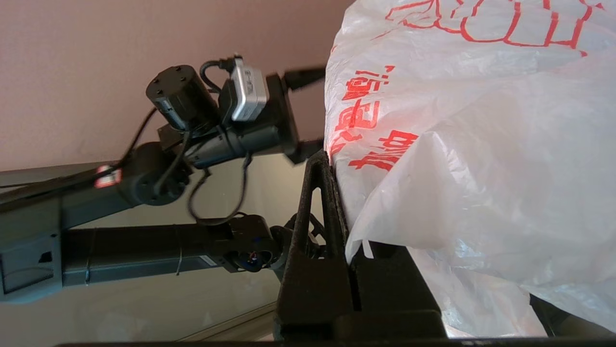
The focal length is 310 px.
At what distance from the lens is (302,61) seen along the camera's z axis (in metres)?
0.61
